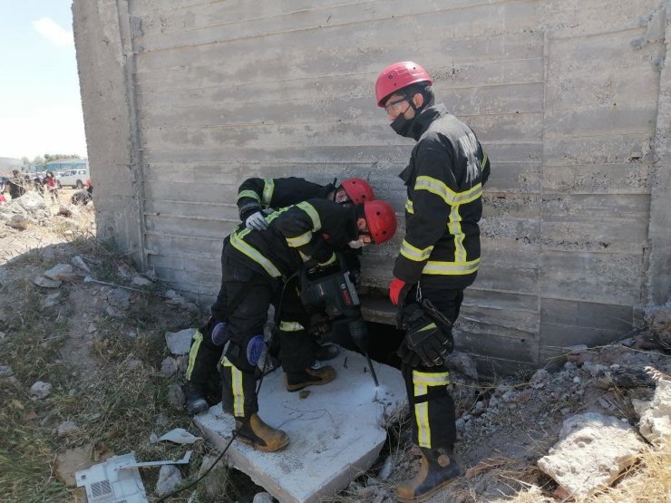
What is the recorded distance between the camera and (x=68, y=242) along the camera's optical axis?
5801 mm

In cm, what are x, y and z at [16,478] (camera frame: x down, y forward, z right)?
(144, 340, -203)

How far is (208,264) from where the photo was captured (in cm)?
521

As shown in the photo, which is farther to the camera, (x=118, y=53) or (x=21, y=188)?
(x=21, y=188)

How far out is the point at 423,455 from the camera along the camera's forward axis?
2.88 meters

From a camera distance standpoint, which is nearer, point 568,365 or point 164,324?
point 568,365

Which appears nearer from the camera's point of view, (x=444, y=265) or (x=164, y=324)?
(x=444, y=265)

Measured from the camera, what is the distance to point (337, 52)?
4066mm

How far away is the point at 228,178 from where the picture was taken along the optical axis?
4906mm

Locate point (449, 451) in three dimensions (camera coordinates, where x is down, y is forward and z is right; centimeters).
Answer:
(108, 287, 61)

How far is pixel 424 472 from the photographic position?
113 inches

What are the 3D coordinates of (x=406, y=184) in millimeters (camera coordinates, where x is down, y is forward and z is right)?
(-365, 2904, 388)

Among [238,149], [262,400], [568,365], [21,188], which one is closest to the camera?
[568,365]

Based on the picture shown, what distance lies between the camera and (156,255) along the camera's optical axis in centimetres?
557

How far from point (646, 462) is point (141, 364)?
358 cm

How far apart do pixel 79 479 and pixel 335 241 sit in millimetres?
2263

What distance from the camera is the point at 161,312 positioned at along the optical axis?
5.10m

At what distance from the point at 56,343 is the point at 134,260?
1.42 metres

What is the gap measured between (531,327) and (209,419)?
7.73 ft

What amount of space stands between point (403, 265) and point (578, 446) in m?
1.20

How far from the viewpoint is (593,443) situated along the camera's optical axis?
8.30 feet

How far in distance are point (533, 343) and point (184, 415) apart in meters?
2.58

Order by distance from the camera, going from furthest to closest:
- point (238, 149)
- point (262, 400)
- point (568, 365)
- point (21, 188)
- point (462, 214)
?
point (21, 188) > point (238, 149) > point (262, 400) > point (568, 365) > point (462, 214)
